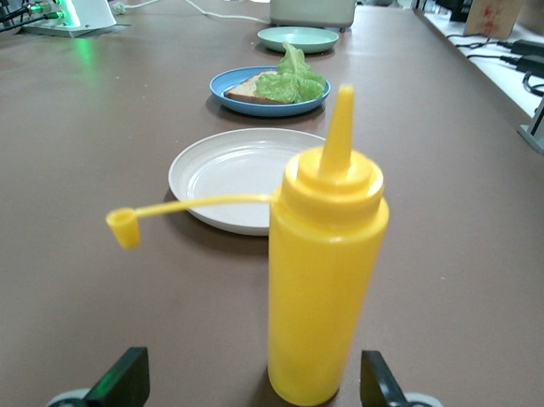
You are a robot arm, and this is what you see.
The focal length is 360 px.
What's the grasp width for the bottle @ (326, 280)?
[1] 81 mm [2] 44 mm [3] 149 mm

2

Tell me the distance between the camera and the bottle @ (326, 280).
[1] 81 mm [2] 47 mm [3] 140 mm

3

